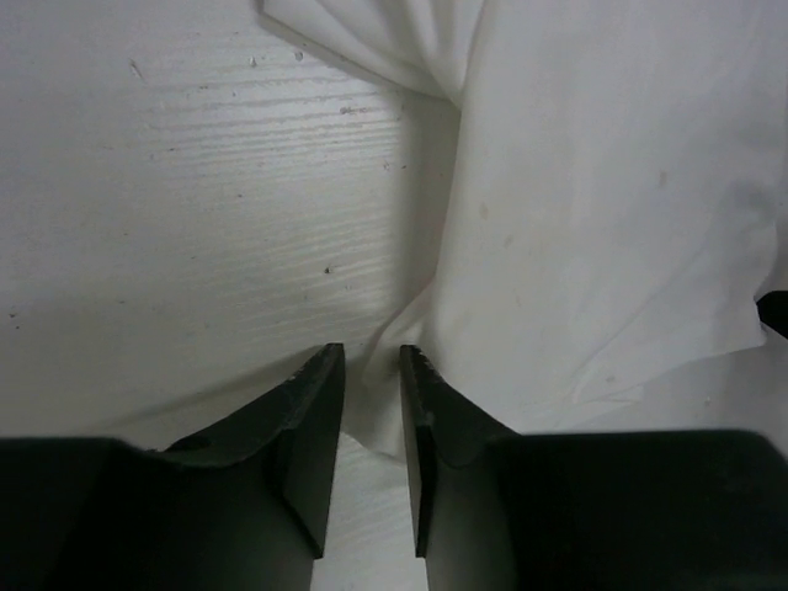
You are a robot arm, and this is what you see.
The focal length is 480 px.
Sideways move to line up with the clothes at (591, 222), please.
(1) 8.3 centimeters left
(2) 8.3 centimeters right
(2)
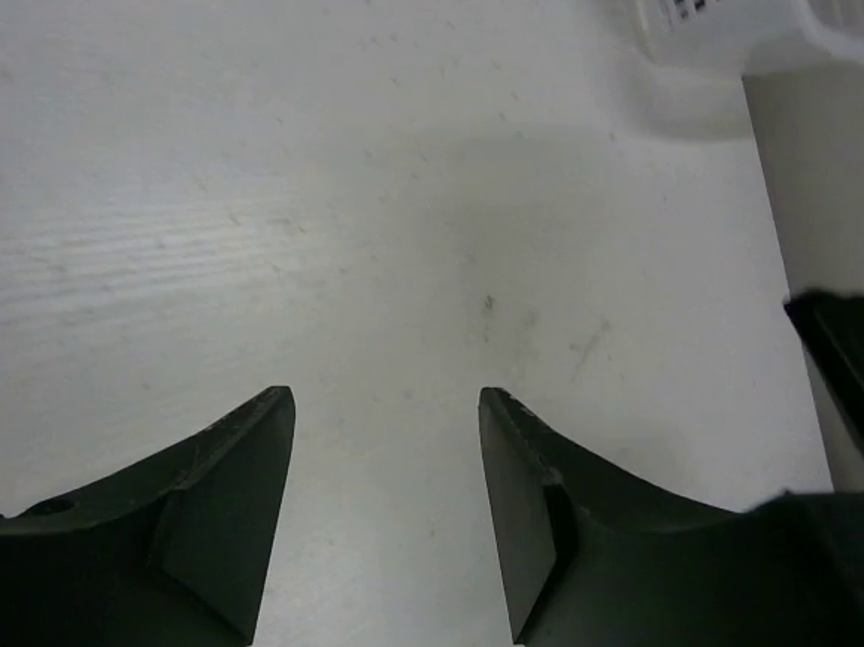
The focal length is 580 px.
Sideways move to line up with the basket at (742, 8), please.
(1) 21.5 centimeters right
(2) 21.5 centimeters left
(1)
